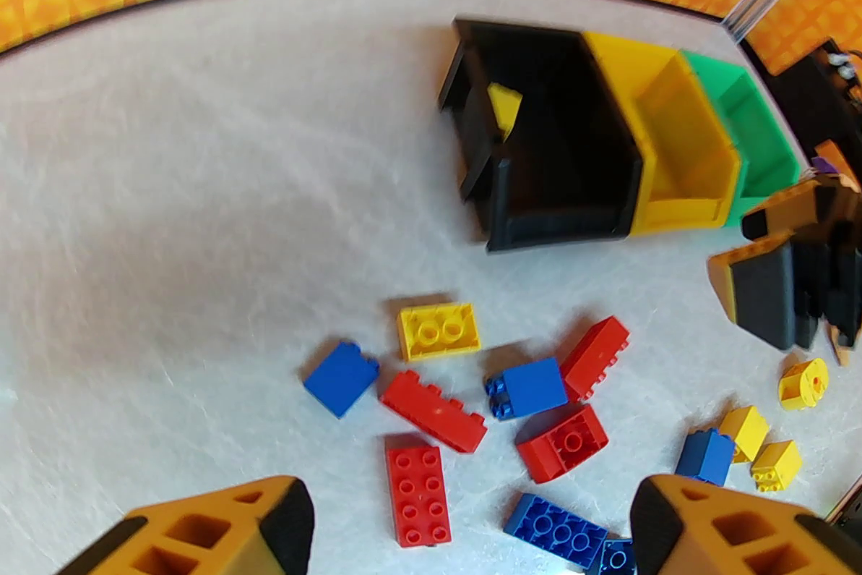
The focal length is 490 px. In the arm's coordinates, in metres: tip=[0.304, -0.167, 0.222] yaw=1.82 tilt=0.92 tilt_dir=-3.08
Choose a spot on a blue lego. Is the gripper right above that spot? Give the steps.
Blue lego: at (537, 521)
Going straight down, the gripper lands at: (354, 466)
Gap right in the picture ≈ 0.116 m
Gap up in the picture ≈ -0.040 m
Picture right, in the arm's axes = (cos(yaw), sin(yaw)) = (cos(1.82), sin(1.82)) = (-0.247, 0.969)
Picture up, in the arm's axes = (-sin(yaw), cos(yaw)) = (-0.969, -0.247)
Move = gap right × picture right + gap up × picture up = 0.116 × (-0.247, 0.969) + (-0.040) × (-0.969, -0.247) = (0.010, 0.122) m
New position = tip + move = (0.304, -0.167) + (0.010, 0.122) = (0.314, -0.045) m
Distance to move = √(0.010² + 0.122²) = 0.122 m
Lined up (within 0.02 m)? 0.122 ≥ 0.02, so no
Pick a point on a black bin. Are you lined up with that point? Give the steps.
Black bin: at (563, 177)
Going straight down, the gripper lands at: (354, 466)
Gap right in the picture ≈ 0.161 m
Gap up in the picture ≈ 0.229 m
Picture right, in the arm's axes = (cos(yaw), sin(yaw)) = (cos(1.82), sin(1.82)) = (-0.247, 0.969)
Picture up, in the arm's axes = (-sin(yaw), cos(yaw)) = (-0.969, -0.247)
Move = gap right × picture right + gap up × picture up = 0.161 × (-0.247, 0.969) + 0.229 × (-0.969, -0.247) = (-0.262, 0.099) m
New position = tip + move = (0.304, -0.167) + (-0.262, 0.099) = (0.042, -0.068) m
Distance to move = √((-0.262)² + 0.099²) = 0.280 m
Lined up (within 0.02 m)? 0.280 ≥ 0.02, so no
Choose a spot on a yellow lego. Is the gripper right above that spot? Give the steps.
Yellow lego: at (431, 331)
Going straight down, the gripper lands at: (354, 466)
Gap right in the picture ≈ 0.045 m
Gap up in the picture ≈ 0.088 m
Picture right, in the arm's axes = (cos(yaw), sin(yaw)) = (cos(1.82), sin(1.82)) = (-0.247, 0.969)
Picture up, in the arm's axes = (-sin(yaw), cos(yaw)) = (-0.969, -0.247)
Move = gap right × picture right + gap up × picture up = 0.045 × (-0.247, 0.969) + 0.088 × (-0.969, -0.247) = (-0.096, 0.022) m
New position = tip + move = (0.304, -0.167) + (-0.096, 0.022) = (0.208, -0.145) m
Distance to move = √((-0.096)² + 0.022²) = 0.098 m
Lined up (within 0.02 m)? 0.098 ≥ 0.02, so no
